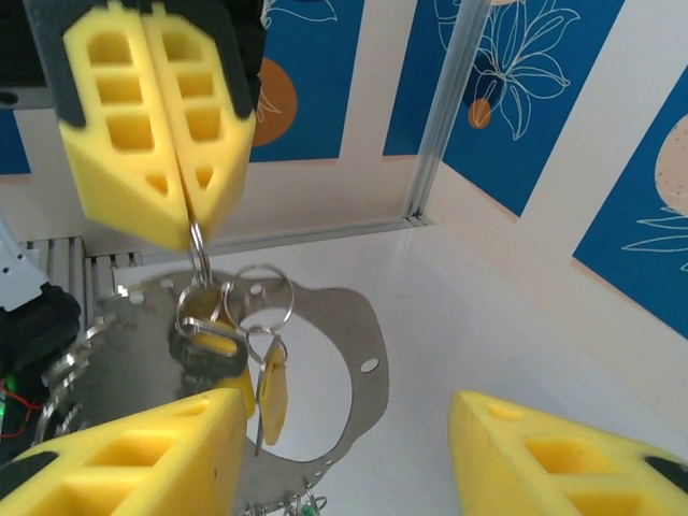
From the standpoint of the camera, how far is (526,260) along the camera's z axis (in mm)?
810

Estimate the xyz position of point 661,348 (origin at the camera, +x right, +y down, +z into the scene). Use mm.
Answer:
(472, 134, 618)

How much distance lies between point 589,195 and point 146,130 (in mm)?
732

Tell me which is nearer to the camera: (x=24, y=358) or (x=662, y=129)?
(x=24, y=358)

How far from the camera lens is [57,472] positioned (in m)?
0.06

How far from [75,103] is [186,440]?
8.7 cm

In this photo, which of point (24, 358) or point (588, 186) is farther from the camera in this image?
point (588, 186)

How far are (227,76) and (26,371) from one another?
0.46 metres

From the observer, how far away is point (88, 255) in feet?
2.47

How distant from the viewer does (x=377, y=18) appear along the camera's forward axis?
746 mm

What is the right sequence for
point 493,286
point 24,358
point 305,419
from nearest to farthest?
point 24,358, point 305,419, point 493,286

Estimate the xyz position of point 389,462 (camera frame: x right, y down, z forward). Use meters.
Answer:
(0.058, 0.247, 0.506)

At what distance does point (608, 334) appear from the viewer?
68.4 cm

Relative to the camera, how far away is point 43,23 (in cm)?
10.5

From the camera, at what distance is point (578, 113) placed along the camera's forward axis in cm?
67.8

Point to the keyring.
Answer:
(211, 346)

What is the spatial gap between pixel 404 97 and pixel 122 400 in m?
0.86

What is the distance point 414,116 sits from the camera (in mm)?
916
